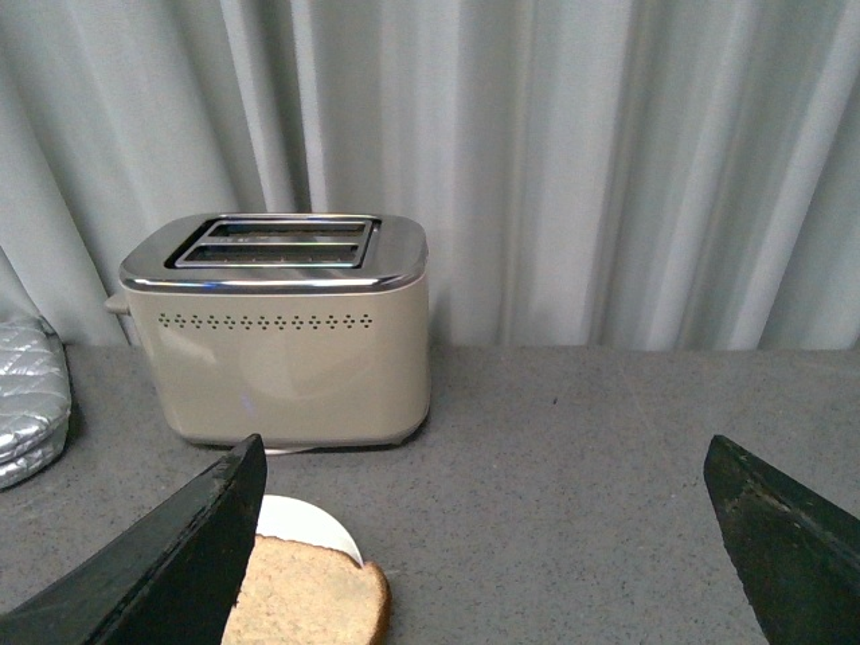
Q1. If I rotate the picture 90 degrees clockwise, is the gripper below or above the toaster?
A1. Below

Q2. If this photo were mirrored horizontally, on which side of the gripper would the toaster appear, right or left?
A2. Right

